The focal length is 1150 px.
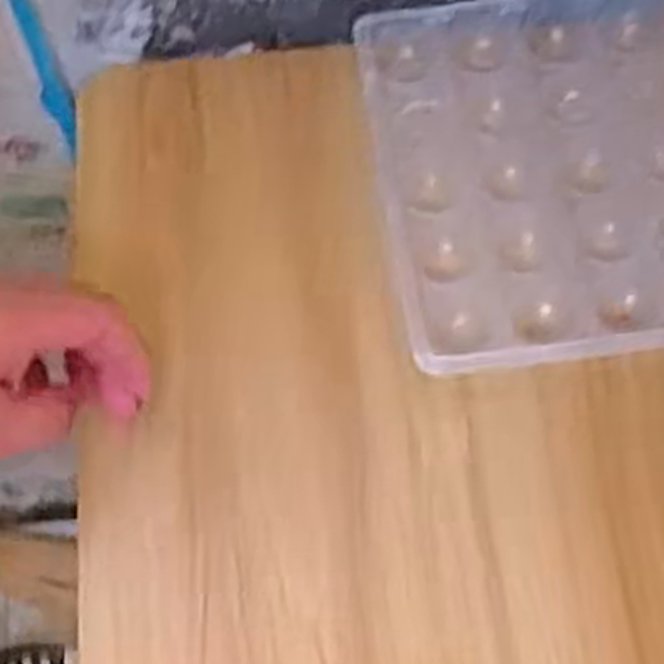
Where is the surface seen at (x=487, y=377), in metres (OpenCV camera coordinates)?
(0.070, 0.020, 0.518)

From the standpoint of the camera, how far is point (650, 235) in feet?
1.834

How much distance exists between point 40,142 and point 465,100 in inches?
9.82

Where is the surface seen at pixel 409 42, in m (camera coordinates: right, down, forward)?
(0.041, -0.152, 0.614)

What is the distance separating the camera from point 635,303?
0.545 metres

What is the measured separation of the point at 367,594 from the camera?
1.657 feet

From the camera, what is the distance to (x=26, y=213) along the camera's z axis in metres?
0.731

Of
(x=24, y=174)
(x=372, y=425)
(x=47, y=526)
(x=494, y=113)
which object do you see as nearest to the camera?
(x=372, y=425)

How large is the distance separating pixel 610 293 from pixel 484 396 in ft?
0.275

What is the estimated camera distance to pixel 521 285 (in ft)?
1.811

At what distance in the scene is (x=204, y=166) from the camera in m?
0.579

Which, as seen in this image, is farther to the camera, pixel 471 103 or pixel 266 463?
pixel 471 103

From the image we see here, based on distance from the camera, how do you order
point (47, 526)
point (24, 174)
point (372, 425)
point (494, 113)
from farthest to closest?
point (47, 526), point (24, 174), point (494, 113), point (372, 425)

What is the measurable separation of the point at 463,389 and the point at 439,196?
10.7 centimetres

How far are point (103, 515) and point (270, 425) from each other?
8.5 centimetres

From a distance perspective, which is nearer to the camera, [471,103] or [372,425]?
[372,425]

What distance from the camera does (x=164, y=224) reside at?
0.566 m

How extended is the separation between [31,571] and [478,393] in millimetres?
851

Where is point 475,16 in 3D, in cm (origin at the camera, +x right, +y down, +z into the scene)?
(7.5, -16.4, 60.9)

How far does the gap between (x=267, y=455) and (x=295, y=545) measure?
1.68 inches

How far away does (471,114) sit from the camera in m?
0.591

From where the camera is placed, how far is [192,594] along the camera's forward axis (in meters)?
0.503

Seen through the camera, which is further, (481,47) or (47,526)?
(47,526)
